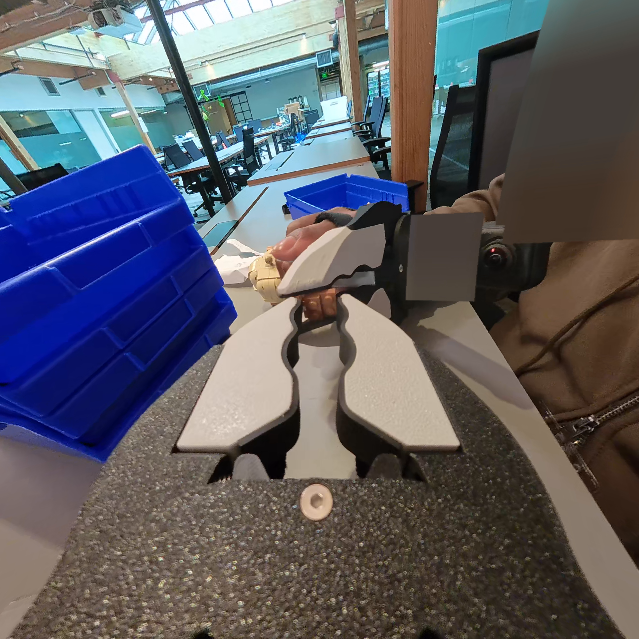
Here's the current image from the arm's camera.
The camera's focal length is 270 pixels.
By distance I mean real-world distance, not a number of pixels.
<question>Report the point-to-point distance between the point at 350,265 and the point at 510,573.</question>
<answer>132 mm</answer>
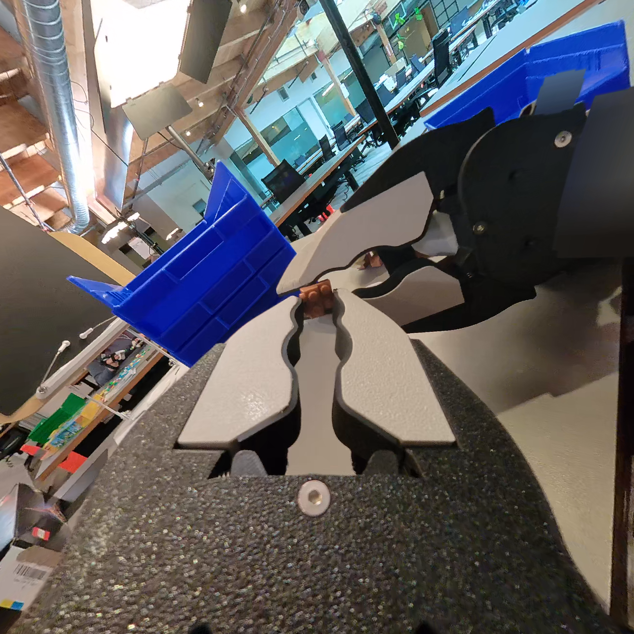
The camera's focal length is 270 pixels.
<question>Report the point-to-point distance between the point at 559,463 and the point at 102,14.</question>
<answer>797 mm</answer>
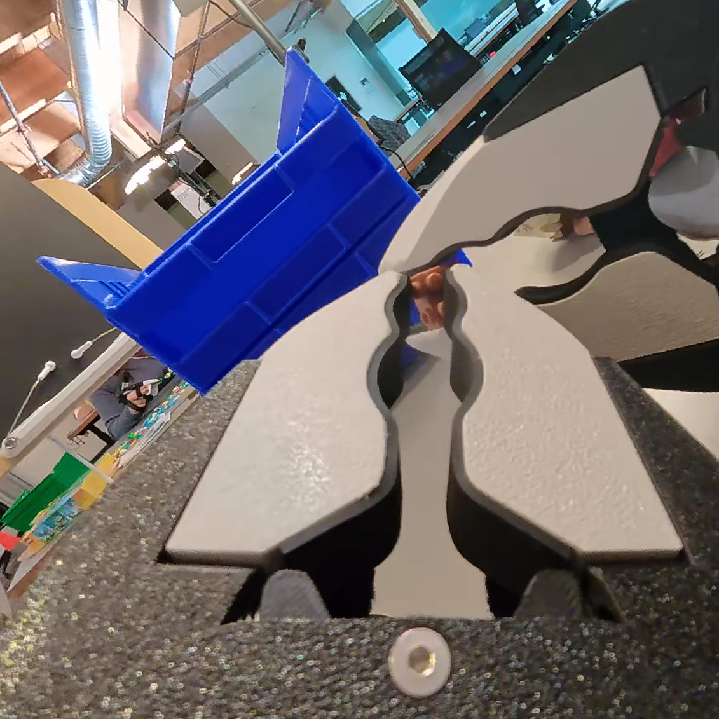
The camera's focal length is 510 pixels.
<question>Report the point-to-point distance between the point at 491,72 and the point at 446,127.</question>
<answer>541 mm</answer>
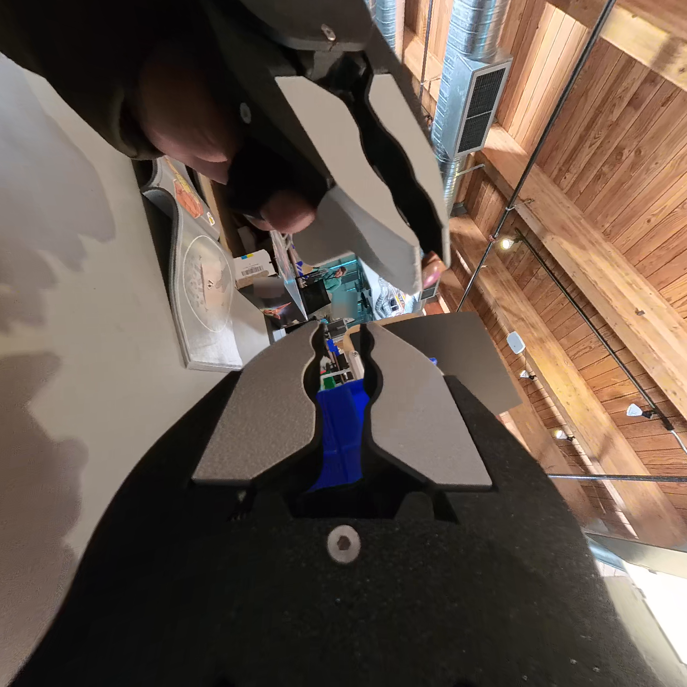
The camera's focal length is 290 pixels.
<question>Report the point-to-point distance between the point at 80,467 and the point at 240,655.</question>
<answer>145 mm</answer>
